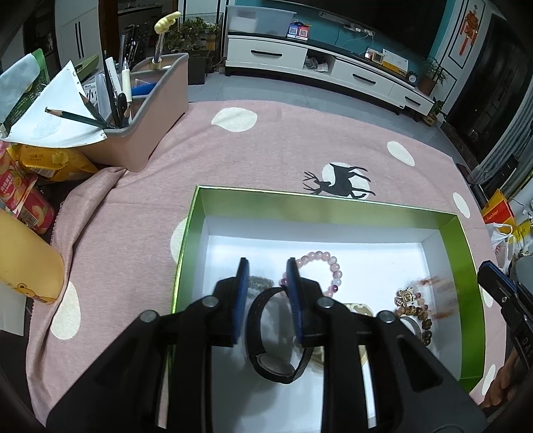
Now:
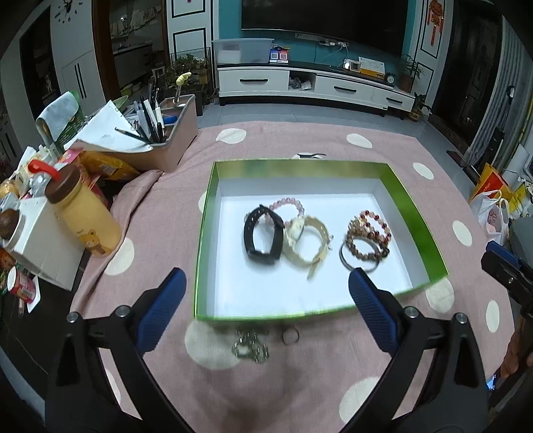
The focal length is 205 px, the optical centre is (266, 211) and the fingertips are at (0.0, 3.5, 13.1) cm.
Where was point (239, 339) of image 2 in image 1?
out of view
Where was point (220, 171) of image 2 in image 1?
[208, 203]
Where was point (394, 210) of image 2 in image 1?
[446, 268]
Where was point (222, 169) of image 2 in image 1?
[212, 200]
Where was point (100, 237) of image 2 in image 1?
[34, 289]
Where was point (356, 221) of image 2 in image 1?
[407, 295]
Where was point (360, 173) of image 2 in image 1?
[415, 221]
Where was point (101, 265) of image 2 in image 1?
[46, 318]
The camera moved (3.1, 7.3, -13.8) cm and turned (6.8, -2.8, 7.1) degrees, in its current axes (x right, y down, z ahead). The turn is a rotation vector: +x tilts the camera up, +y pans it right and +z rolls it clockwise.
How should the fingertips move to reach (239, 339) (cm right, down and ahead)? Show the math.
In image 1: out of view, so can't triangulate
Estimated depth ≈ 19.2 cm
Right of the camera ≈ -3.0 cm
Down from the camera ≈ 14.1 cm
From the fingertips = (right, down, depth) - fingertips = (-3.0, 14.1, 19.2) - (0.0, 3.5, 13.1) = (-3.0, 10.6, 6.1) cm
Would closing now pinch that exact spot? no
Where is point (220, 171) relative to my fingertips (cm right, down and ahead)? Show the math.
In image 1: (208, 203)
Lens distortion: small
Without the rotation = (208, 203) rotated by (-6.8, 2.8, -7.1) degrees = (219, 234)
Shift in y = 234 - 171 = 63 px
Pixels from centre = 234 - 211 = 23 px
Depth = (focal length · move down - pixels from centre · move ahead) / shift = (205 · 7.3 - 23 · (-13.8)) / 63 = (1496.5 - (-317.4)) / 63 = 1813.9 / 63 = 28.8 cm
Right of the camera ≈ -6.7 cm
Down from the camera ≈ -5.7 cm
From the fingertips = (right, down, depth) - fingertips = (-6.7, -5.7, 28.8) - (0.0, 3.5, 13.1) = (-6.7, -9.2, 15.7) cm
Would closing now pinch that exact spot? no
